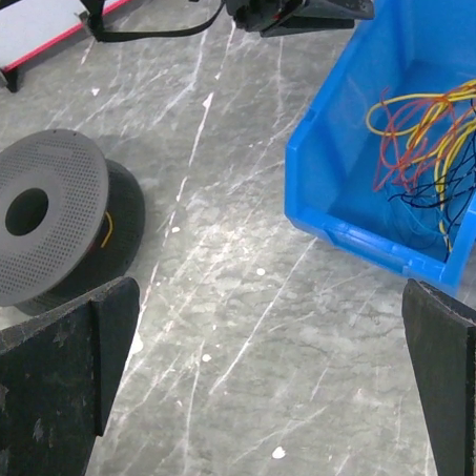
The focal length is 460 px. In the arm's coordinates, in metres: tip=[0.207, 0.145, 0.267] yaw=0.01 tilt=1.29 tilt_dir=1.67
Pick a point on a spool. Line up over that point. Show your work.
Spool: pixel (28, 216)
Spot straight below the gripper: (370, 375)
Offset right in the image ~ -0.355 m
Offset up in the image ~ 0.172 m
Image right, in the arm's axes = (cos(yaw), sin(yaw)) = (cos(0.01), sin(0.01)) = (1.000, 0.010)
Image up, in the arm's axes = (-sin(yaw), cos(yaw)) = (-0.010, 1.000)
Move = offset right * image right + offset up * image up = -0.355 * (1.000, 0.010) + 0.172 * (-0.010, 1.000) = (-0.357, 0.168) m
Goal = tip + move = (0.207, 0.145) + (-0.357, 0.168) = (-0.150, 0.313) m
Distance to move = sqrt((-0.357)**2 + 0.168**2) = 0.395 m
Lined up already (within 0.02 m)? 0.395 >= 0.02, so no
